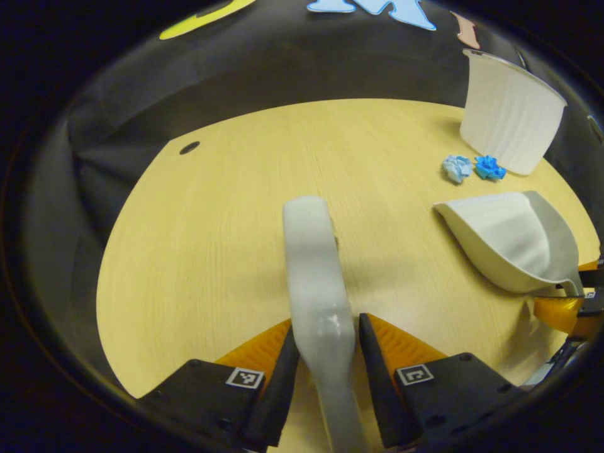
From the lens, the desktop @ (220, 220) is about 22.6 cm away.
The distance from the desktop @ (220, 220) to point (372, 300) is 18.9 cm.
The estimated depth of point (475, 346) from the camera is 9.6 cm.
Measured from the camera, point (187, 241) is 21.6 cm away.
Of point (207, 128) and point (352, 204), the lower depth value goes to point (352, 204).
